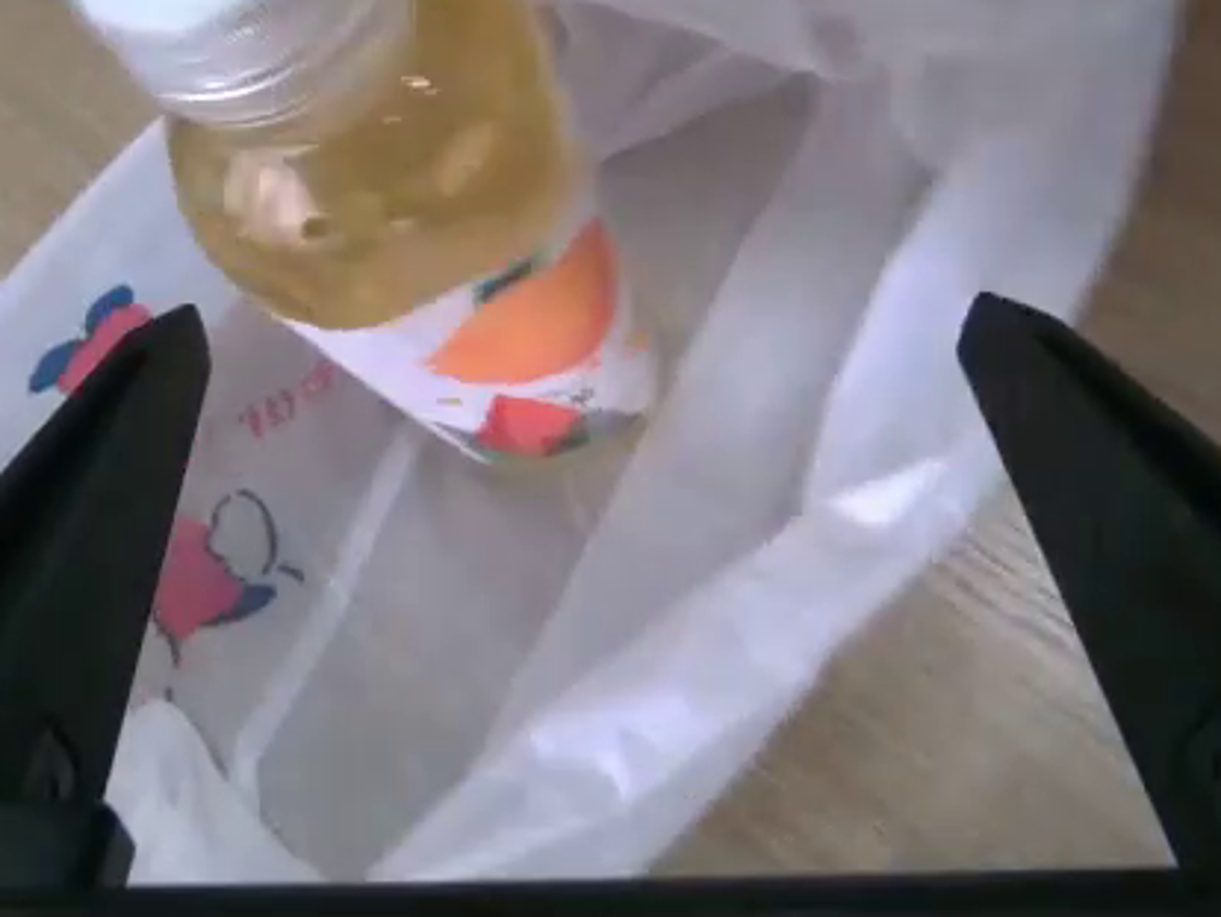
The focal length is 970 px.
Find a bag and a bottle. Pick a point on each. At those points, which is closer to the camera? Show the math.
Bag: at (479, 661), depth ≈ 25.0 cm
Bottle: at (319, 19), depth ≈ 10.0 cm
Depths: 10.0 < 25.0
Closer to the camera: bottle
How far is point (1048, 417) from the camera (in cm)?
10.1
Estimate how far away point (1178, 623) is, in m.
0.081
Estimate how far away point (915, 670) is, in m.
0.224
